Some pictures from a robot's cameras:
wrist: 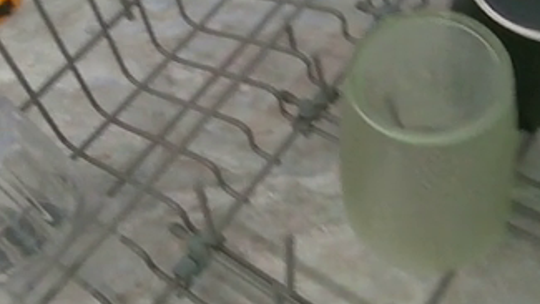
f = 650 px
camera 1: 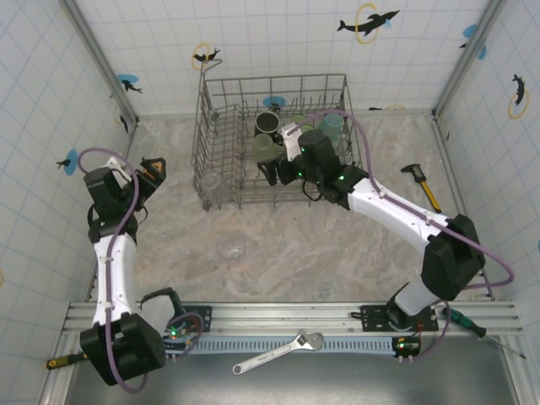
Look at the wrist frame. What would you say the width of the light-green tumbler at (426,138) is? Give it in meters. About 0.067 m
